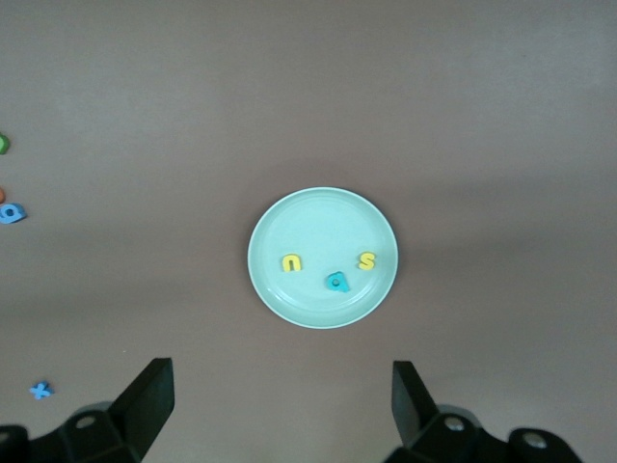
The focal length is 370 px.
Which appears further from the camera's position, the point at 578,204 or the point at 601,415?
the point at 601,415

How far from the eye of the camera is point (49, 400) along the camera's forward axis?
58.3 centimetres

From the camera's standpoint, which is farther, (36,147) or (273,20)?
(36,147)

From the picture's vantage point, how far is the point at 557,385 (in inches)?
22.55

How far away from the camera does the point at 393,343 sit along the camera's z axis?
1.820 feet

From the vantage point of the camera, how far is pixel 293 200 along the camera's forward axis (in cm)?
48.6

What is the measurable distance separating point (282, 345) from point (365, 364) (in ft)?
0.42

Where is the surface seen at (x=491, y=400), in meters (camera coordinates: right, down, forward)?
(0.283, 0.263, 0.580)

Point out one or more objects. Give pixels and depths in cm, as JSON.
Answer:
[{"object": "green plate", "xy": [319, 221], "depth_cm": 50.4}]

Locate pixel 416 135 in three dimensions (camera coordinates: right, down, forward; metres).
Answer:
(0.136, -0.125, 0.478)

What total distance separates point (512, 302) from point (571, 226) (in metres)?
0.13

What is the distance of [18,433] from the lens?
0.344 ft

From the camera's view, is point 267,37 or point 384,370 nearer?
point 267,37

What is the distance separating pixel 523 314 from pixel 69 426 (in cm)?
58.4

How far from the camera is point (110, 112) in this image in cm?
47.1

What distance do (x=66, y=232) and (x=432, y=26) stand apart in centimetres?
54.9

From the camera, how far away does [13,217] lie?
19.59 inches

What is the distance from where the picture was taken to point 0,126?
47.6 cm
